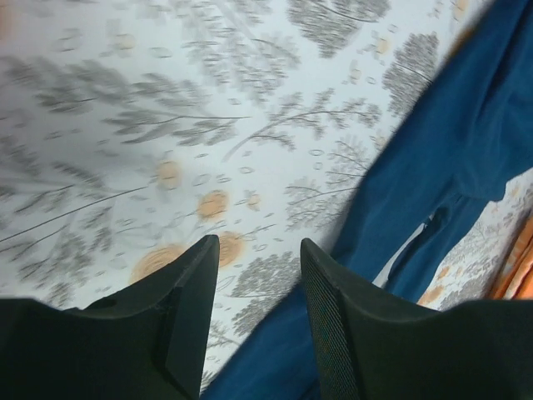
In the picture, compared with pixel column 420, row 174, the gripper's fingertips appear lower.
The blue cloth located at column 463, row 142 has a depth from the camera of 28.8 centimetres.
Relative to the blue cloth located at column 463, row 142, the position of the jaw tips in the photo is lower.
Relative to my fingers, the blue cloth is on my right.
